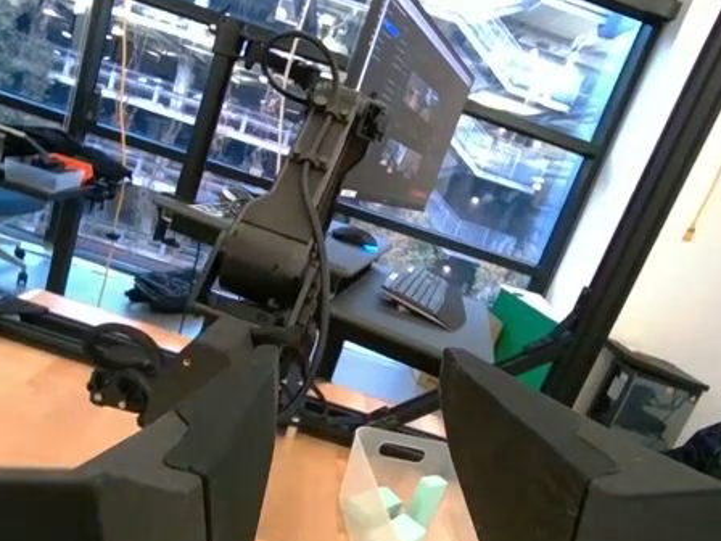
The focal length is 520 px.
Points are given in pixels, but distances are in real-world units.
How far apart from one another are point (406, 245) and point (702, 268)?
161.4 cm

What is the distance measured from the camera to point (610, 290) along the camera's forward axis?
651 mm

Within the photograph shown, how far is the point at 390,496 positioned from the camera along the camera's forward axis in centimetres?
58.5

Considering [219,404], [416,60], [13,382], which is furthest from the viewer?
[416,60]

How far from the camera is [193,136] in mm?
1126

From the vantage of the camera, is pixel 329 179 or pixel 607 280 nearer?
pixel 329 179

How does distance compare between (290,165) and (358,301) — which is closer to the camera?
(290,165)

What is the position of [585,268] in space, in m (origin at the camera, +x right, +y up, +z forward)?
(1.364, 0.013, 3.317)

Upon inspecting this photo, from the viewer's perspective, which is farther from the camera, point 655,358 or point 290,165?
point 655,358

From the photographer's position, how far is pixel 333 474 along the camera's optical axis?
614 mm

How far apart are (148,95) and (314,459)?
10.563 feet

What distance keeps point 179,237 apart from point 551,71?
9.798ft

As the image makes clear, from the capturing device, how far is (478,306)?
150.9 cm

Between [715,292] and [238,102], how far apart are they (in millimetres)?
2882

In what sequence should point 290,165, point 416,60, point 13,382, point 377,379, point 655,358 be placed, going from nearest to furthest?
1. point 290,165
2. point 13,382
3. point 416,60
4. point 377,379
5. point 655,358

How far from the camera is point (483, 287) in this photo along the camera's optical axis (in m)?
3.604

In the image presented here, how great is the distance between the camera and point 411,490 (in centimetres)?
60.1

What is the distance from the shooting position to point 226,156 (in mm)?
3312

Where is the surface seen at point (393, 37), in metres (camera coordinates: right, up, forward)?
(0.055, 0.406, 0.922)

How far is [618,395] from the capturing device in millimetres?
3287

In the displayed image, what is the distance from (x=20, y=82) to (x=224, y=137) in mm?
1347

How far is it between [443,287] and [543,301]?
206.8cm

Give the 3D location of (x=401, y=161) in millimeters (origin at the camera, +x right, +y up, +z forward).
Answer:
(86, 236, 1152)
